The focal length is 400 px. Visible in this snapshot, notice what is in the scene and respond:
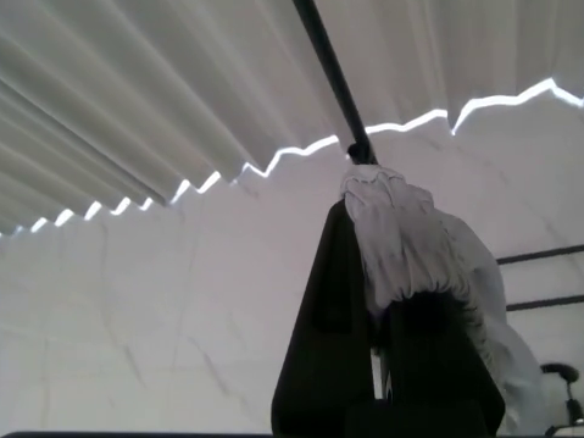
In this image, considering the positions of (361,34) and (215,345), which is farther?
(215,345)

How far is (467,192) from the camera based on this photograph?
1307 millimetres

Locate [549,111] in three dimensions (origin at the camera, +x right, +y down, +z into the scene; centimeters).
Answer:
(90.5, -37.8, 130.7)

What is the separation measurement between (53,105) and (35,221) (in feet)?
3.314

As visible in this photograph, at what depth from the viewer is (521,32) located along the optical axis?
116.0cm

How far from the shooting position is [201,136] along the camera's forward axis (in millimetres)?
1629

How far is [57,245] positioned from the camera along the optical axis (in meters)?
2.139

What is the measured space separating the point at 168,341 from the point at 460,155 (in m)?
1.307

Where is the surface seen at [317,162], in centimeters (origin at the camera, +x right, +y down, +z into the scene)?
(11.3, -23.4, 165.6)

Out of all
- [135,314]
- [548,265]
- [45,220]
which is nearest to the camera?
[548,265]

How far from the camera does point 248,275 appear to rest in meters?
1.559

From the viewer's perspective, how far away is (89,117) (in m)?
1.551

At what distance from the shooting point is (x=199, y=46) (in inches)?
50.77

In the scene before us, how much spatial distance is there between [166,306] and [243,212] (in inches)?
19.40

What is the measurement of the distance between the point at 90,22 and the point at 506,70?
1.320 m

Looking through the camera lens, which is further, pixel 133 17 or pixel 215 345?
pixel 215 345

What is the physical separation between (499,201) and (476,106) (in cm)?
40.9

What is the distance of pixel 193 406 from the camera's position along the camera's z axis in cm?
138.3

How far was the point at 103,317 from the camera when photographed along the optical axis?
178.9cm

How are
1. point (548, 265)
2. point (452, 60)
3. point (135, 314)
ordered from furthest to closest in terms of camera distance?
point (135, 314) > point (452, 60) > point (548, 265)

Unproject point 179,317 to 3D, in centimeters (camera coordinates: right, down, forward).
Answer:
(-43.7, 39.1, 161.1)

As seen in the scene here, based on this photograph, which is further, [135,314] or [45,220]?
[45,220]

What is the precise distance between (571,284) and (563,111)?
633 millimetres
